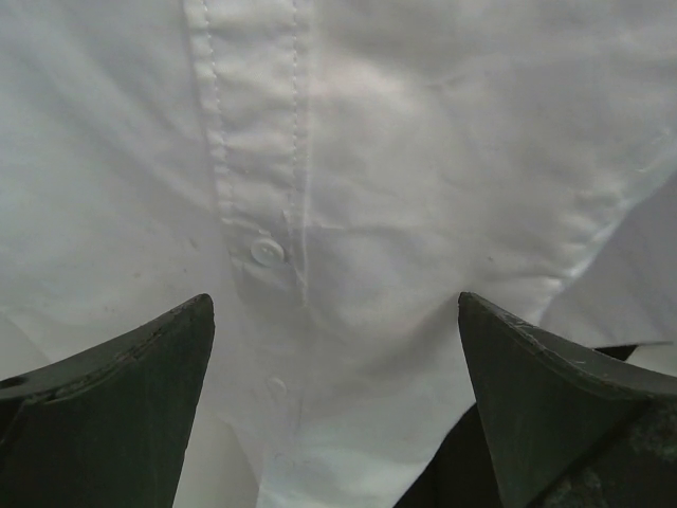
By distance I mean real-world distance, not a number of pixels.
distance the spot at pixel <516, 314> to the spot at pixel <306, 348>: 9 centimeters
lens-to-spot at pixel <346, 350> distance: 18 centimeters
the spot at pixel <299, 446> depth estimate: 22 centimeters
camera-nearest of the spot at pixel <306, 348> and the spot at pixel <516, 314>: The spot at pixel <516, 314>
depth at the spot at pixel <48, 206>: 19 centimeters
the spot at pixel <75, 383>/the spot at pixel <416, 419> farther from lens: The spot at pixel <416, 419>
